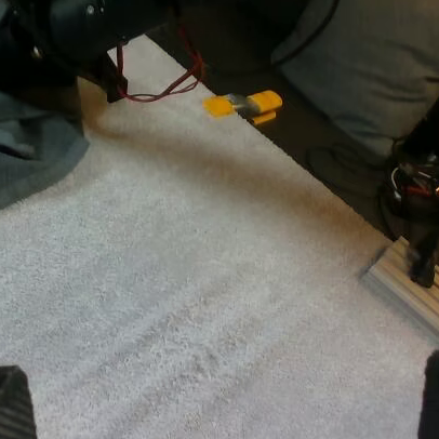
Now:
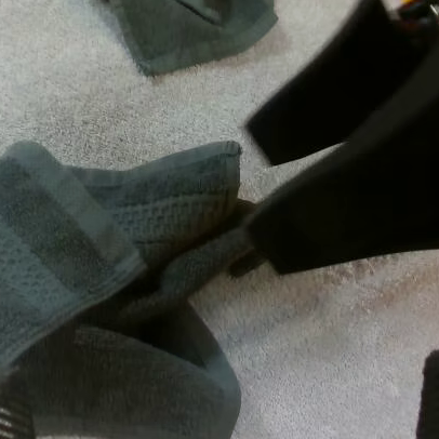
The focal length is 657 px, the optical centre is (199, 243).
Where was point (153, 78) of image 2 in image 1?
out of view
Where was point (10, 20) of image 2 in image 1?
out of view
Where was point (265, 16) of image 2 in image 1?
[77, 143]
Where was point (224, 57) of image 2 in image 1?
[44, 189]
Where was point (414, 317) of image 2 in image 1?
[272, 393]
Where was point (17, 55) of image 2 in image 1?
out of view
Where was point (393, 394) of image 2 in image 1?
out of view
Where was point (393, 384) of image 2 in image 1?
out of view
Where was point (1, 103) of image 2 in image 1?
out of view
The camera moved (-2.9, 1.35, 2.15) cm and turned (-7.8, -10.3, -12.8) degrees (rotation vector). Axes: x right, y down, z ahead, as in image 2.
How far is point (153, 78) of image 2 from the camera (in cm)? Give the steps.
Same point in image 1: out of view, so can't triangulate
Estimated depth ≈ 49.6 cm
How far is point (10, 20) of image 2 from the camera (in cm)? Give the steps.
Same point in image 1: out of view, so can't triangulate
Estimated depth ≈ 46.8 cm
